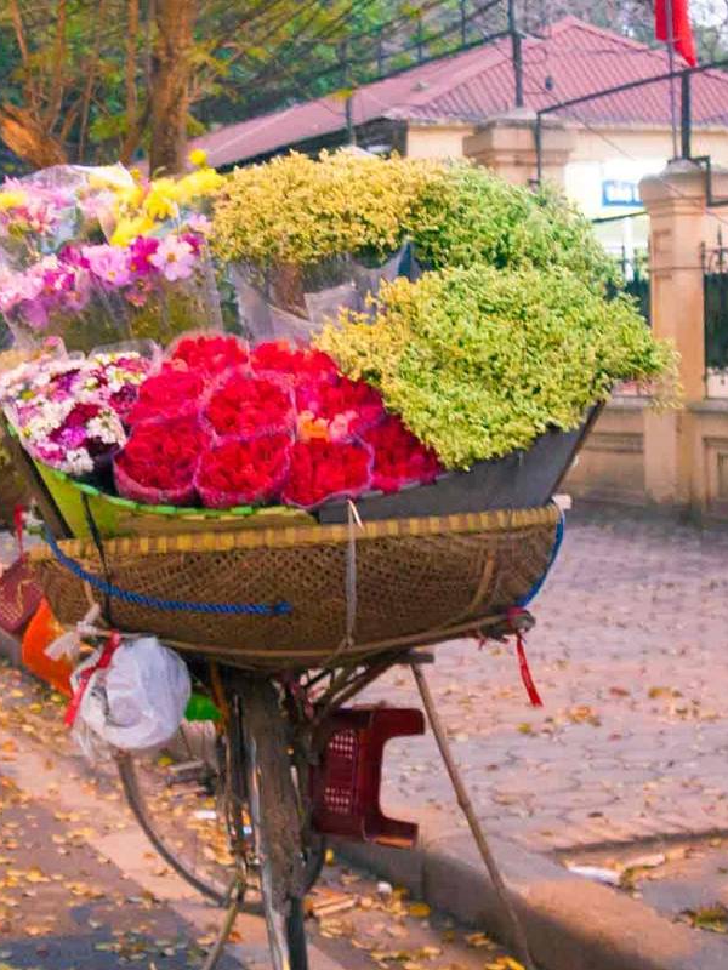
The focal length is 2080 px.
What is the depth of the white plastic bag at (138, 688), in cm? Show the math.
Edges: (75, 689), (192, 689)
Actual span ≈ 25.0 cm
Span in the image = 192 − 75 = 117 px
Depth = focal length × actual span ÷ span in the image = 2080 × 25.0 ÷ 117 = 444.4 cm
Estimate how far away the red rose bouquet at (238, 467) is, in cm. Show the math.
Edges: (197, 471), (288, 471)
Actual span ≈ 19.0 cm
Span in the image = 288 − 197 = 91 px
Depth = focal length × actual span ÷ span in the image = 2080 × 19.0 ÷ 91 = 434.3 cm
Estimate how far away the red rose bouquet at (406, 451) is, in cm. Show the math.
Edges: (373, 425), (426, 484)
Actual span ≈ 16.7 cm
Span in the image = √((426 − 373)² + (484 − 425)²) = 79 px
Depth = focal length × actual span ÷ span in the image = 2080 × 16.7 ÷ 79 = 439.7 cm
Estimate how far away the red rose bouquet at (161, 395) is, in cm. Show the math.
Edges: (126, 422), (206, 380)
Actual span ≈ 19.8 cm
Span in the image = √((206 − 126)² + (422 − 380)²) = 90 px
Depth = focal length × actual span ÷ span in the image = 2080 × 19.8 ÷ 90 = 457.6 cm
